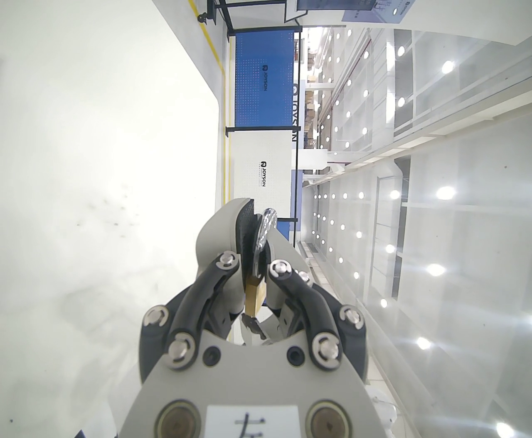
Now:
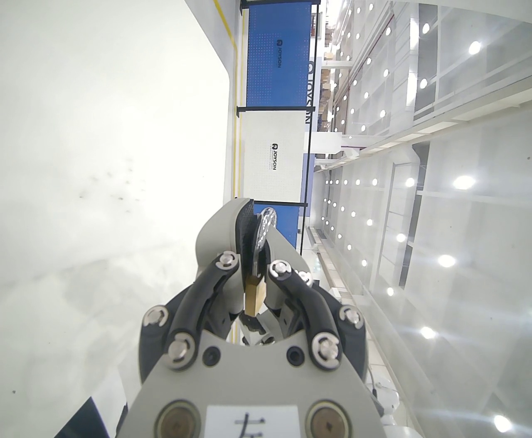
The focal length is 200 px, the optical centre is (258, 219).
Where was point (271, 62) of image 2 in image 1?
[257, 85]
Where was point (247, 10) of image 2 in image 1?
[233, 38]
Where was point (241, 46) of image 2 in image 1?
[229, 71]
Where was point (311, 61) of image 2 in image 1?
[295, 84]
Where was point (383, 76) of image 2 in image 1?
[363, 96]
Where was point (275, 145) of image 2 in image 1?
[264, 163]
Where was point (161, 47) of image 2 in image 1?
[155, 81]
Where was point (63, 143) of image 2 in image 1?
[64, 174]
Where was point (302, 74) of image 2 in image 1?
[287, 96]
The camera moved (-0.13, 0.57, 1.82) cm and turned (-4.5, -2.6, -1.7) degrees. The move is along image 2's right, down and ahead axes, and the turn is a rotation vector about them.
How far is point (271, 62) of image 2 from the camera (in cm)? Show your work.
In image 1: (257, 85)
Lens distortion: too large to triangulate
Depth by eye ≈ 280.9 cm
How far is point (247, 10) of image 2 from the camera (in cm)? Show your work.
In image 1: (233, 38)
Lens distortion: too large to triangulate
Depth by eye ≈ 270.3 cm
